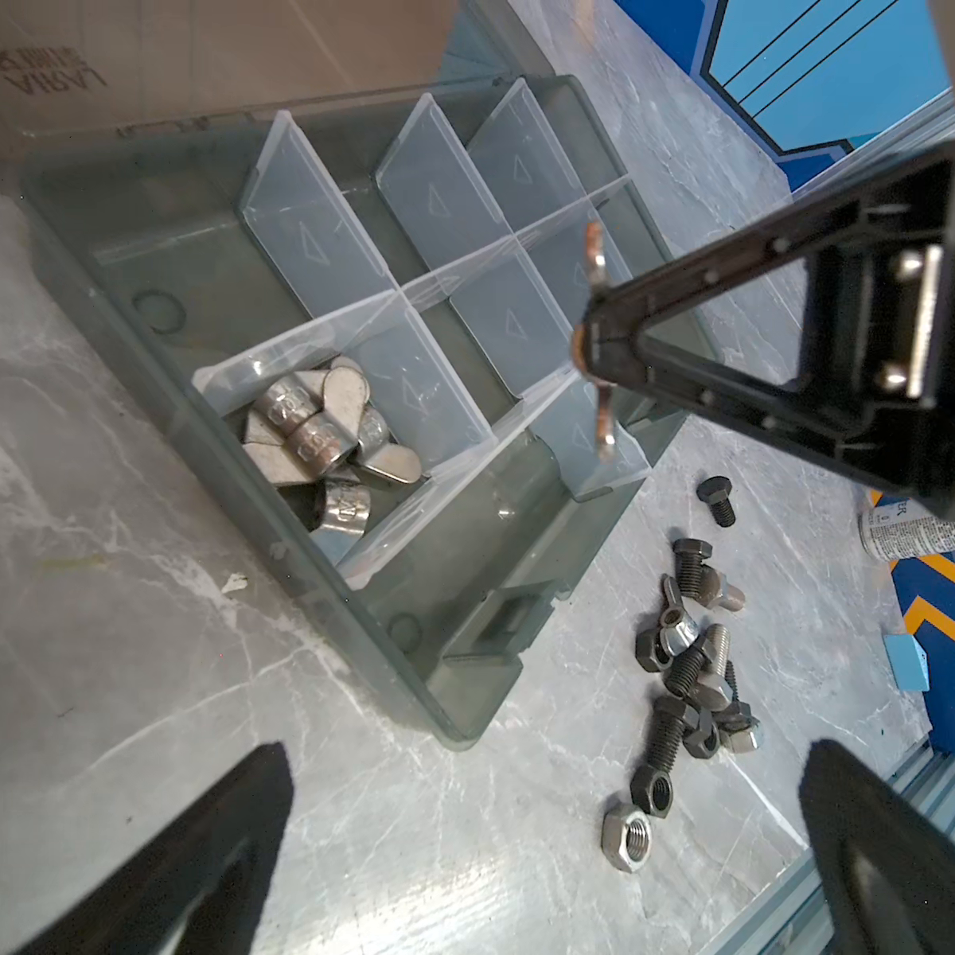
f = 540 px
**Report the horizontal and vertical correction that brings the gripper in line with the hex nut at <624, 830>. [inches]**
Correction is 1.5 inches right and 6.8 inches down.

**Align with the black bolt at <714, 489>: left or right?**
From what I can see, right.

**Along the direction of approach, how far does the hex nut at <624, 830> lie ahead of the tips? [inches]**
3.8 inches.

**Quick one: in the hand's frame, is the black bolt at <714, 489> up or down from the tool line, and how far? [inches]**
It's 3.9 inches down.

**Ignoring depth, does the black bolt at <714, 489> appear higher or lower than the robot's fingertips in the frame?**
In the frame, the black bolt at <714, 489> appears higher than the robot's fingertips.

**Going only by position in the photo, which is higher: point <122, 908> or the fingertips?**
In the photo, the fingertips appear higher than point <122, 908>.

